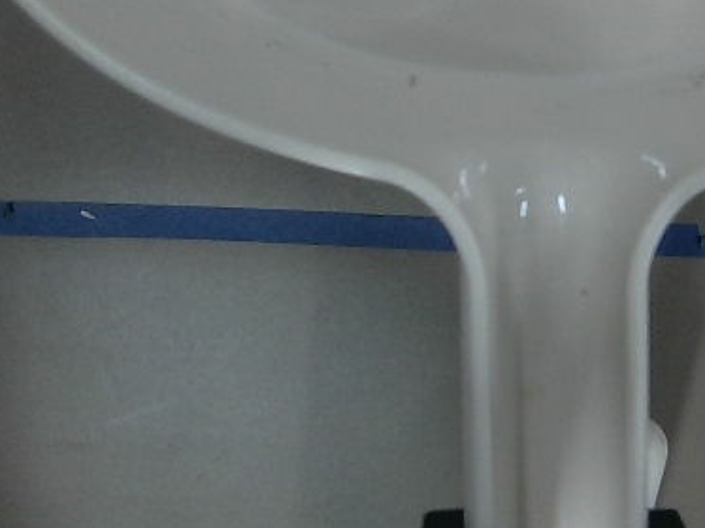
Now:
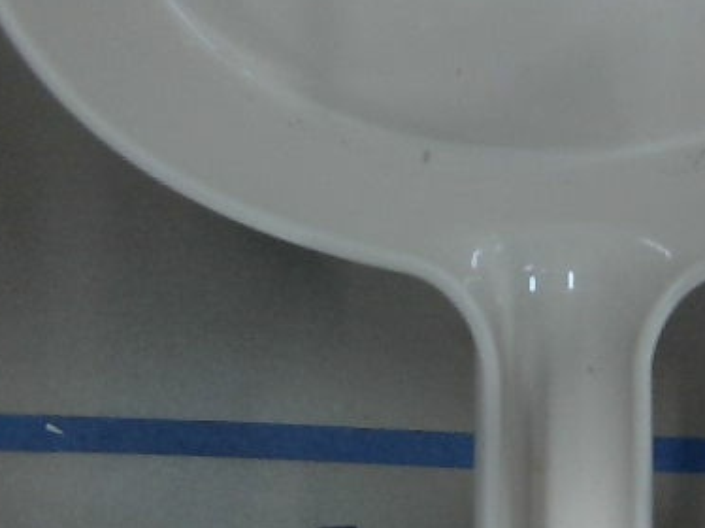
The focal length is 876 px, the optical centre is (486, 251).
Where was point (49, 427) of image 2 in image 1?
[84, 213]
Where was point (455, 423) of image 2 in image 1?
hidden
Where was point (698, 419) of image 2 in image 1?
hidden
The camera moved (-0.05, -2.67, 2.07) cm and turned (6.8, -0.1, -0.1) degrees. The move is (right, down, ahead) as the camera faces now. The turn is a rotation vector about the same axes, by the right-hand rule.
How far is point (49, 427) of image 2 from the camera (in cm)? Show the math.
In image 1: (84, 213)
Lens distortion: small
With the camera's turn undone = (84, 213) rotated by (-6.8, 0.1, 0.1) degrees = (85, 316)
Parallax in y = 316 - 427 = -111 px
Pixels from centre = 316 - 251 = 65 px
Depth = (focal length * move down - pixels from centre * move ahead) / parallax = (876 * (-2.67) - 65 * 2.07) / (-111) = (-2338.92 - 134.55) / (-111) = -2473.47 / (-111) = 22.3 cm
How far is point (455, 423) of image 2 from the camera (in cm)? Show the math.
In image 1: hidden, so can't triangulate
Depth ~ 22.4 cm
